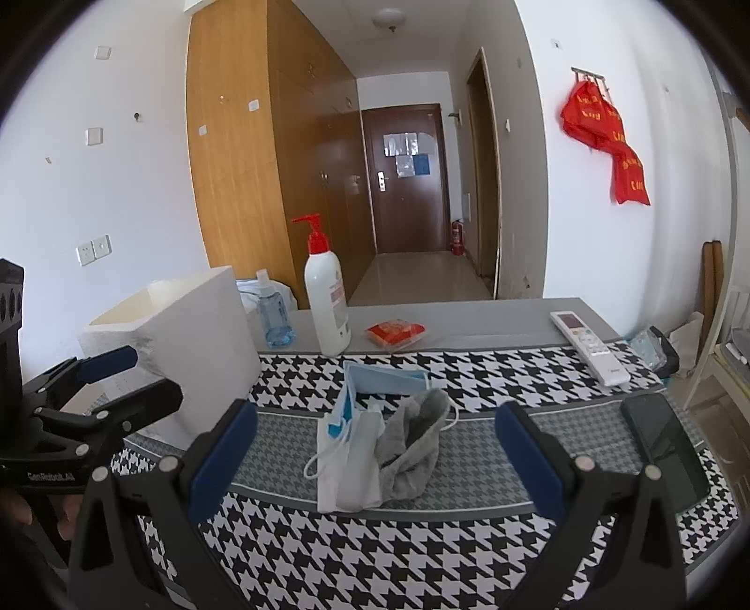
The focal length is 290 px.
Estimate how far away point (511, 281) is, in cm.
173.6
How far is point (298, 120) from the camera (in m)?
1.402
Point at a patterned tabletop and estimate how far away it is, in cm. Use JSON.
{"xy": [375, 563], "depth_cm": 15.3}
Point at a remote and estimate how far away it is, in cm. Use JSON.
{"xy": [591, 347], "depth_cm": 31.1}
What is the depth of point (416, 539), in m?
0.168
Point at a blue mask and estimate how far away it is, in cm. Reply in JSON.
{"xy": [387, 378], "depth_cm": 30.9}
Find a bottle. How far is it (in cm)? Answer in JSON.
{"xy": [326, 305], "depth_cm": 37.8}
